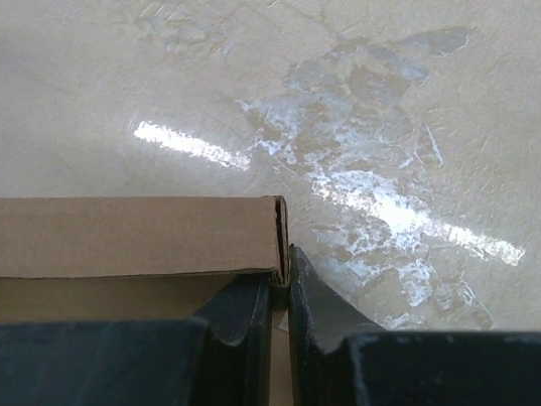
Between the surface at (379, 142) and the surface at (390, 99), the distance is 2.2 centimetres.
The distance between the lens and the surface at (512, 96) is 18.5 centimetres.
Of the upright wall near (104, 237) and the surface at (187, 2), the one with the larger depth is the surface at (187, 2).
The distance between the camera and the surface at (390, 99) comes out to 19.1 centimetres.
The surface at (80, 135) and the upright wall near (104, 237) sit about 12.3 centimetres from each other.
Looking through the camera, the surface at (32, 18) is about 21.6 centimetres away.
